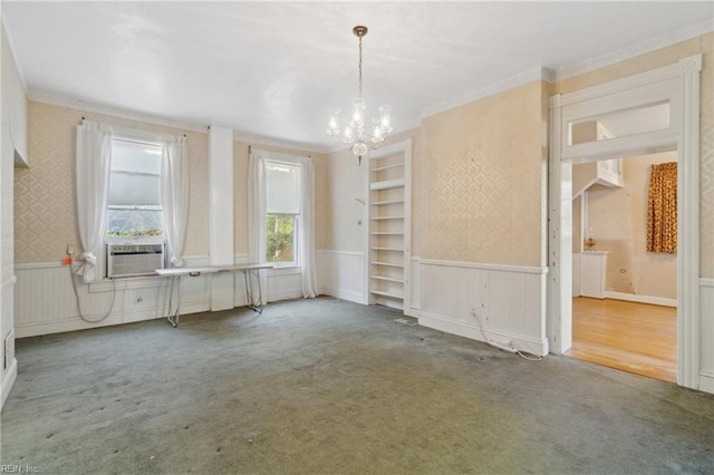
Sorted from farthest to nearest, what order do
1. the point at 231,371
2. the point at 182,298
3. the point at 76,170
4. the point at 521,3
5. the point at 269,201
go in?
1. the point at 269,201
2. the point at 182,298
3. the point at 76,170
4. the point at 231,371
5. the point at 521,3

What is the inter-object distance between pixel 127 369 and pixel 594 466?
3.69m

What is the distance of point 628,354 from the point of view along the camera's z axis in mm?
3631

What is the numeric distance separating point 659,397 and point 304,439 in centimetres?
274

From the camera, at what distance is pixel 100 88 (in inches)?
161

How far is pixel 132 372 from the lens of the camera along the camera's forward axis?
3.17m

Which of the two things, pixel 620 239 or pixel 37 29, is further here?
pixel 620 239

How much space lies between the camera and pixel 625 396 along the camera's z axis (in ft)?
8.94

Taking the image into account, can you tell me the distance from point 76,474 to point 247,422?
90 cm

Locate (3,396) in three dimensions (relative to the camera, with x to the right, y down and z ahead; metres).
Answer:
(-2.63, 1.18, 2.59)

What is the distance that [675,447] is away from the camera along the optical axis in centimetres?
208

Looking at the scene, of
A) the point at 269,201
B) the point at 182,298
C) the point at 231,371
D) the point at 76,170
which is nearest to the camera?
the point at 231,371

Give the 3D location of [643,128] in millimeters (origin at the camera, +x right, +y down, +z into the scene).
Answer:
(3913, -1487, 4758)

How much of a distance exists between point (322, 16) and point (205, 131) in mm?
3627

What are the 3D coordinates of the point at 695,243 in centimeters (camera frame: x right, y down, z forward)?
(276, 5, 284)

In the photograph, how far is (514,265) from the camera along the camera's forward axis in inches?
151

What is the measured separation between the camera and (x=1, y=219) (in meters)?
2.64

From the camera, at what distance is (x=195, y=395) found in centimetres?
274

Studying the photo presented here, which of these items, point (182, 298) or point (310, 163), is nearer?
point (182, 298)

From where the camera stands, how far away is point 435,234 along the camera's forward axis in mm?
4691

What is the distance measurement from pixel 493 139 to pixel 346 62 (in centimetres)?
188

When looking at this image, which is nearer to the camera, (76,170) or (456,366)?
(456,366)

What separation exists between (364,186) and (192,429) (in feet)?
15.4
